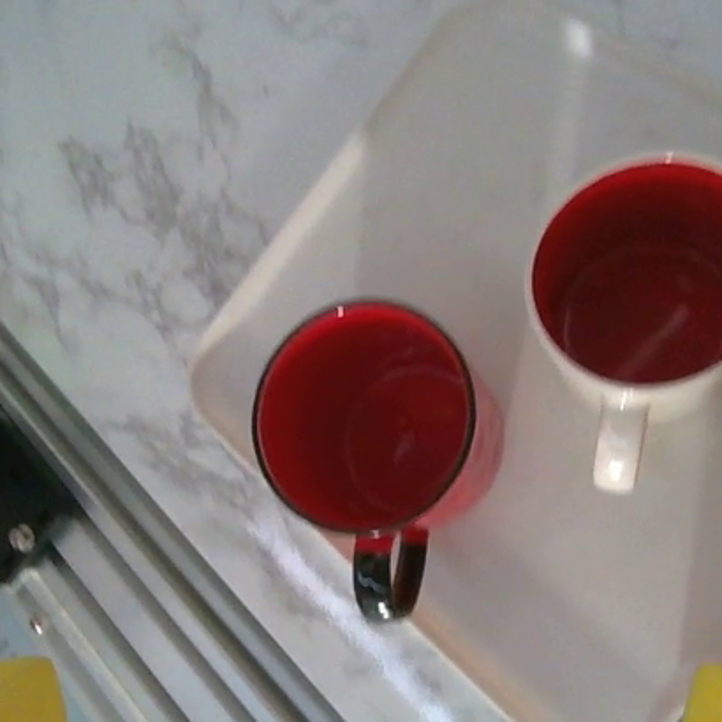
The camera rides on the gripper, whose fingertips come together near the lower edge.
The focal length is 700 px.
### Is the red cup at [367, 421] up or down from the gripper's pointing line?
down

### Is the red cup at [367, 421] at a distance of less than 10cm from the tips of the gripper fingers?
no

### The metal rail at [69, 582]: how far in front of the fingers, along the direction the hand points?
25.7cm

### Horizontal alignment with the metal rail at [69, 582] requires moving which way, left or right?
left

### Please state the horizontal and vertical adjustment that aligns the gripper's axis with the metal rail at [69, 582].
left: 17.8cm; down: 17.8cm

